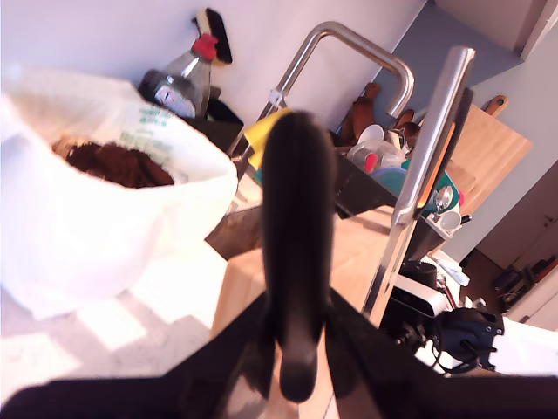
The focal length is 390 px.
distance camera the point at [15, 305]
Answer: About 374 mm.
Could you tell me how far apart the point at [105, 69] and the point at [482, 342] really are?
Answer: About 588 mm.
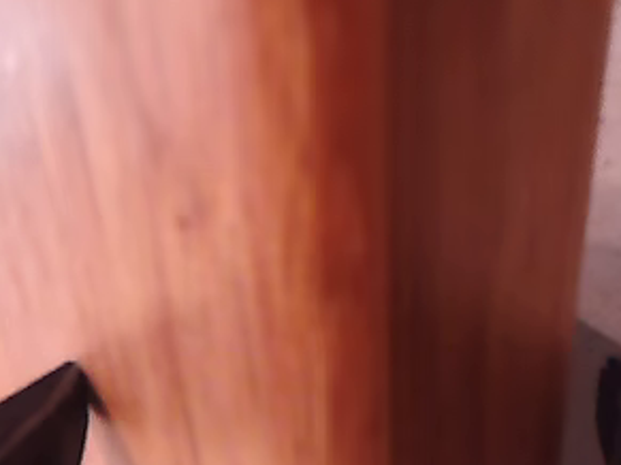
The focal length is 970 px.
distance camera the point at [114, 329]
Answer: About 115 mm.
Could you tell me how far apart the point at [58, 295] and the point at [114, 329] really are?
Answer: About 16 mm.
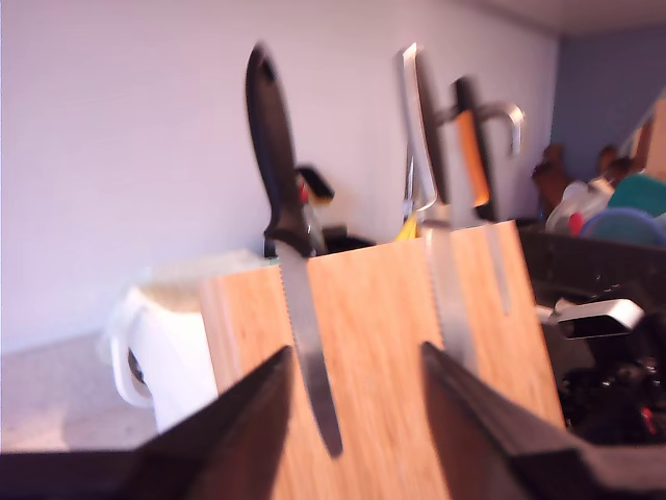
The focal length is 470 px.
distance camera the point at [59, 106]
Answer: About 530 mm.
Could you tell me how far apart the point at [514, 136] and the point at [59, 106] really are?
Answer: About 584 mm.
